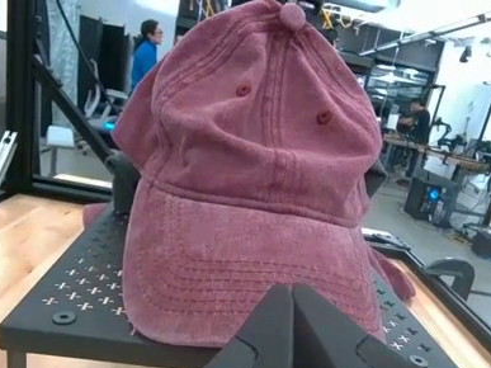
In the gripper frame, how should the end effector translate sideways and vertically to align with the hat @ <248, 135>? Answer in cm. left: 1.2 cm, up: 2.6 cm
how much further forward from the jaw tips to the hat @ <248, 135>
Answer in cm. ~13.4 cm
